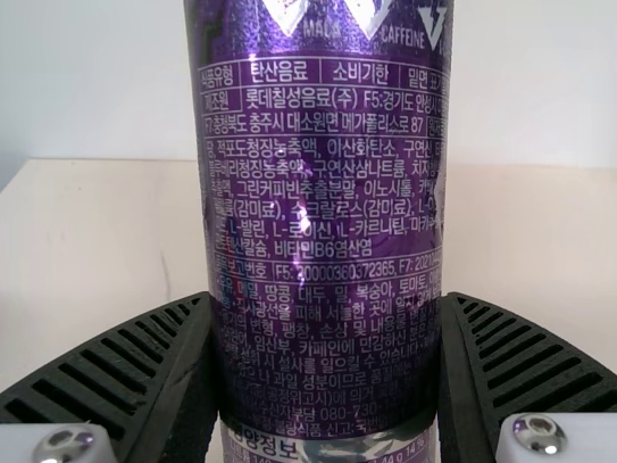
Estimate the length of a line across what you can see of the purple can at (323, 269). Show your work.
Real size: about 5.3 cm
Endpoints: (208, 269), (441, 269)
Size in the image = 441 - 208 = 233 px
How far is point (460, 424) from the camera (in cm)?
7.8
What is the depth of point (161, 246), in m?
0.232
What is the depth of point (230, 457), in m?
0.107
